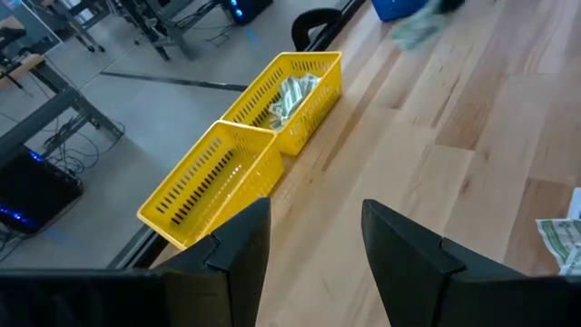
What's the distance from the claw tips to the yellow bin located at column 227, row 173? 29.9 centimeters
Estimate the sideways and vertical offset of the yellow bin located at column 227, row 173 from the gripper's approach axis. 9.8 centimeters to the left and 8.9 centimeters down
